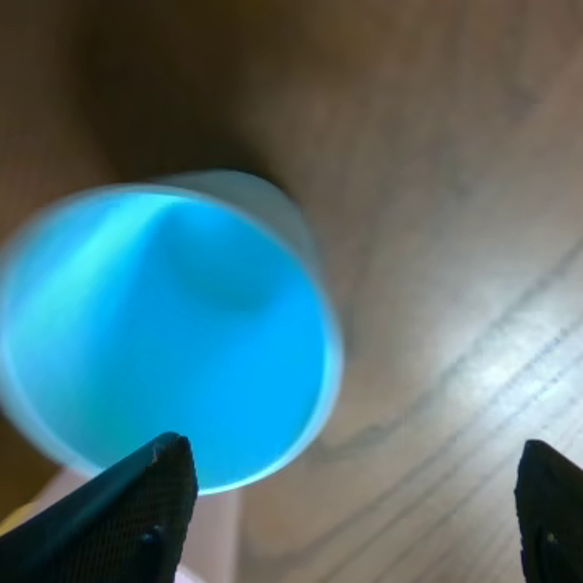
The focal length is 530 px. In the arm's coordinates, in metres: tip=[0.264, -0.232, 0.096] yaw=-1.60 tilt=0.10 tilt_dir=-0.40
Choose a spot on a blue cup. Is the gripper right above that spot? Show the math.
Blue cup: at (161, 324)
Going straight down, the gripper lands at: (339, 285)
Gap right in the image ~ -0.059 m
Gap up in the image ~ -0.004 m
Image right, in the arm's axes = (cos(yaw), sin(yaw)) = (cos(-1.60), sin(-1.60)) = (-0.029, -1.000)
Image up, in the arm's axes = (-sin(yaw), cos(yaw)) = (1.000, -0.029)
Move = gap right * image right + gap up * image up = -0.059 * (-0.029, -1.000) + (-0.004) * (1.000, -0.029) = (-0.002, 0.059) m
Goal = tip + move = (0.264, -0.232) + (-0.002, 0.059) = (0.262, -0.173) m
Length of the move = sqrt((-0.002)**2 + 0.059**2) = 0.059 m
Lined up (within 0.02 m)? 0.059 >= 0.02, so no
